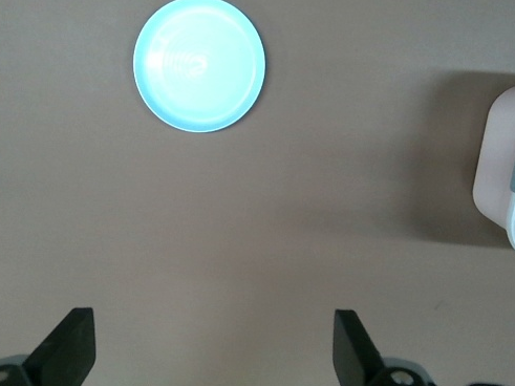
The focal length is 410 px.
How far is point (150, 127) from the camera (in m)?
0.604
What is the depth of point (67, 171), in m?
0.622
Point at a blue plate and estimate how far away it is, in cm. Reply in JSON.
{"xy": [199, 64], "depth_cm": 57.7}
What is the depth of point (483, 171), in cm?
56.9
